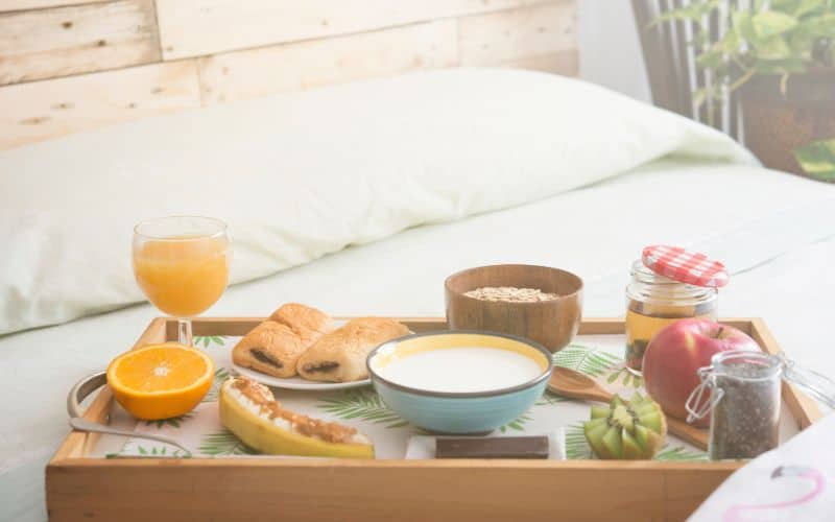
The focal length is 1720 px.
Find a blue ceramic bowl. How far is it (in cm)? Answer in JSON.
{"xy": [458, 401], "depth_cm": 124.5}
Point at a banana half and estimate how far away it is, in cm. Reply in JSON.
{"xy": [284, 425], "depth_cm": 126.5}
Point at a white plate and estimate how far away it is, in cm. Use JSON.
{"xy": [297, 381], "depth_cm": 138.6}
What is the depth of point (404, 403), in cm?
126.1
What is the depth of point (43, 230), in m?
1.67
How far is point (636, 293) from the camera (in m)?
1.41
